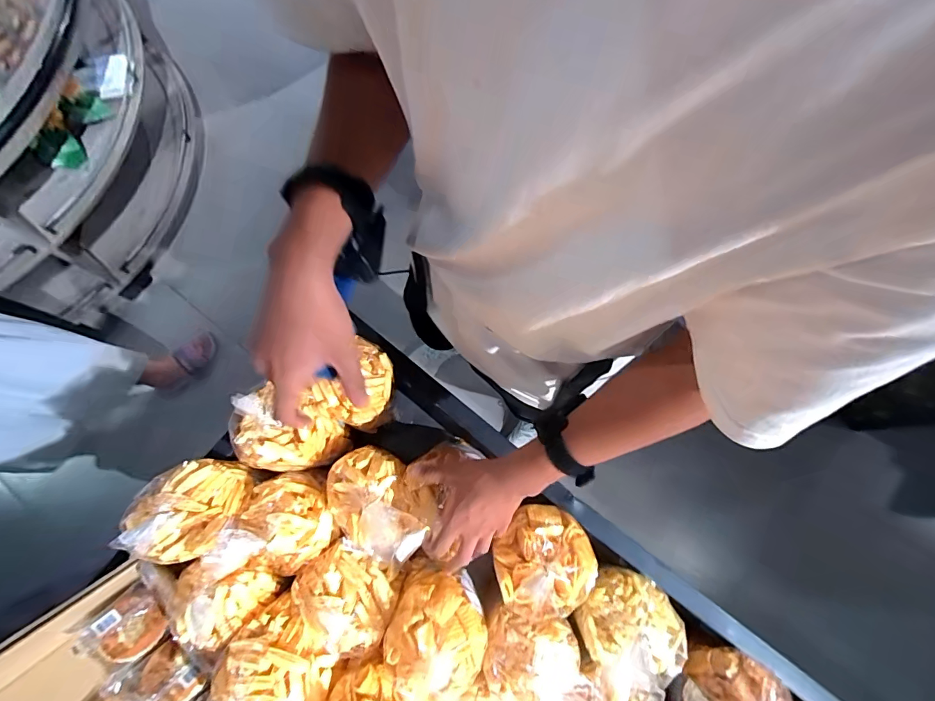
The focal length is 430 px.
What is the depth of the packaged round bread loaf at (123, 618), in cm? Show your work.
Edges: (80, 651), (152, 592)
True size ~ 12.4 cm
Size in pixels = sqrt((152 - 80)**2 + (651 - 592)**2) = 93 px
Depth = focal length * true size / size in pixels = 430 * 12.4 / 93 = 57.3 cm
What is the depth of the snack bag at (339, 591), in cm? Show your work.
Edges: (368, 554), (315, 649)
True size ~ 14.0 cm
Size in pixels = sqrt((368 - 315)**2 + (649 - 554)**2) = 109 px
Depth = focal length * true size / size in pixels = 430 * 14.0 / 109 = 55.2 cm
